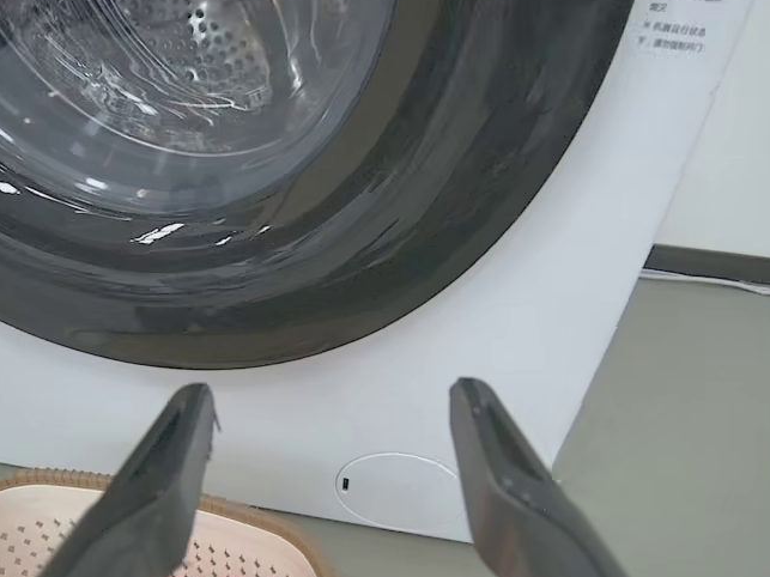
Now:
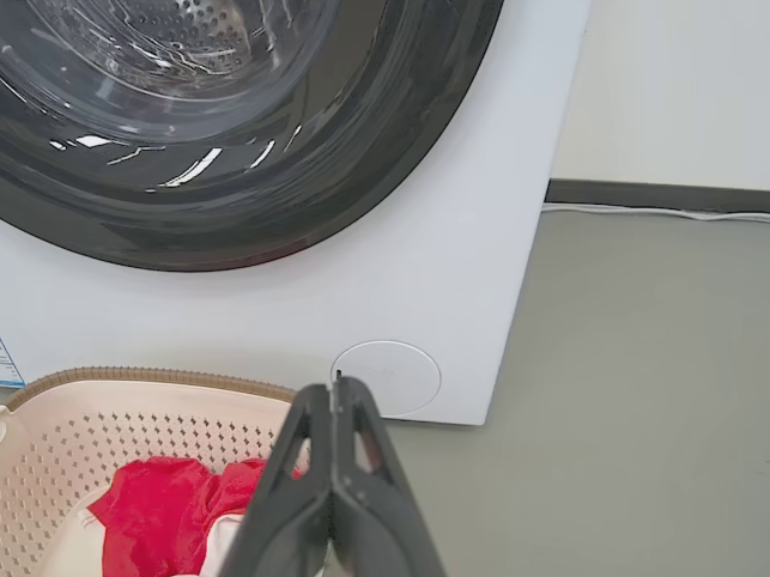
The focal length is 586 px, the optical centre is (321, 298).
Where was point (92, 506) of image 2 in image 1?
out of view
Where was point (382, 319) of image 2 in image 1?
[404, 427]
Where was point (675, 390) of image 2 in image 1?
[742, 514]
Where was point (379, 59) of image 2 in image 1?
[427, 132]
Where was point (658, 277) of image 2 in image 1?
[717, 364]
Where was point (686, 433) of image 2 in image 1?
[756, 573]
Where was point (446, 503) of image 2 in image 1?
out of view
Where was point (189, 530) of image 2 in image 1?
out of view
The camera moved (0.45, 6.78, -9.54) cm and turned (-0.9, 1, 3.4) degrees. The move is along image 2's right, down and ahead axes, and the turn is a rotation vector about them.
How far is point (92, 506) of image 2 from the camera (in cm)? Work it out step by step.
Same point in image 1: out of view, so can't triangulate
Depth ~ 55.0 cm
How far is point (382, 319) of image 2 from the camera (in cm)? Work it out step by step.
Same point in image 1: (404, 427)
Lens distortion: small
Corrected for the turn = (404, 427) rotated by (0.9, -1, -3.4) degrees = (401, 412)
Shift in y = 412 - 319 = 93 px
Pixels from centre = 412 - 298 = 114 px
Depth = (focal length * move down - pixels from centre * move ahead) / shift = (586 * 6.78 - 114 * (-9.54)) / 93 = (3973.08 - (-1087.56)) / 93 = 5060.64 / 93 = 54.4 cm
